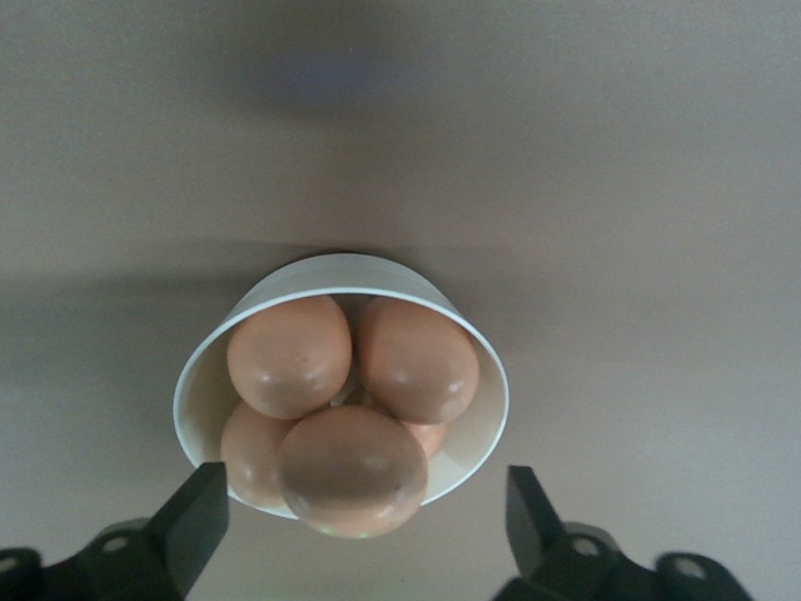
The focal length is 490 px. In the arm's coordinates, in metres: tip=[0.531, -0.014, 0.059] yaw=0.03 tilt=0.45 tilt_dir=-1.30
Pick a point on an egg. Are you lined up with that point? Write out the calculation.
Egg: pixel (352, 468)
Spot straight below the gripper: (371, 478)
Error right in the image: about -0.006 m
Error up in the image: about 0.016 m
Image right, in the arm's axes = (cos(yaw), sin(yaw)) = (cos(0.03), sin(0.03)) = (1.000, 0.030)
Image up, in the arm's axes = (-sin(yaw), cos(yaw)) = (-0.030, 1.000)
Move = error right * image right + error up * image up = -0.006 * (1.000, 0.030) + 0.016 * (-0.030, 1.000) = (-0.006, 0.016) m
Goal = tip + move = (0.531, -0.014) + (-0.006, 0.016) = (0.525, 0.002) m
Distance to move = sqrt((-0.006)^2 + 0.016^2) = 0.017 m
Lined up (within 0.02 m)? 0.017 < 0.02, so yes
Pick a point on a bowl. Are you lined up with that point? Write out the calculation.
Bowl: pixel (489, 401)
Spot straight below the gripper: (371, 478)
Error right in the image: about 0.048 m
Error up in the image: about 0.006 m
Image right, in the arm's axes = (cos(yaw), sin(yaw)) = (cos(0.03), sin(0.03)) = (1.000, 0.030)
Image up, in the arm's axes = (-sin(yaw), cos(yaw)) = (-0.030, 1.000)
Move = error right * image right + error up * image up = 0.048 * (1.000, 0.030) + 0.006 * (-0.030, 1.000) = (0.048, 0.007) m
Goal = tip + move = (0.531, -0.014) + (0.048, 0.007) = (0.579, -0.007) m
Distance to move = sqrt(0.048^2 + 0.007^2) = 0.049 m
Lined up (within 0.02 m)? 0.049 >= 0.02, so no
